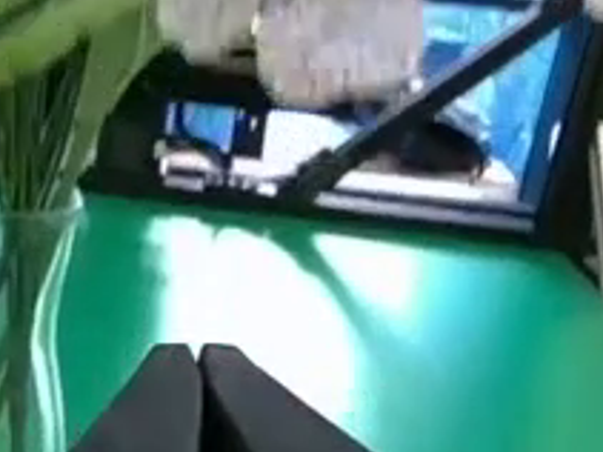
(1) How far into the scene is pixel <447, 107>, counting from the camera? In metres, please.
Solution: Looks like 0.79 metres.
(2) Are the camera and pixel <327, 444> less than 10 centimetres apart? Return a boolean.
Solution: True
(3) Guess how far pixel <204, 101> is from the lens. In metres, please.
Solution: The depth is 0.79 metres.
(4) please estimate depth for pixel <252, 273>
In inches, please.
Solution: The depth is 26 inches.
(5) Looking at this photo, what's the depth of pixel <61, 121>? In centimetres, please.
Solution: It's roughly 28 centimetres from the lens.
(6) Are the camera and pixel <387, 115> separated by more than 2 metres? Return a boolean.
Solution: False
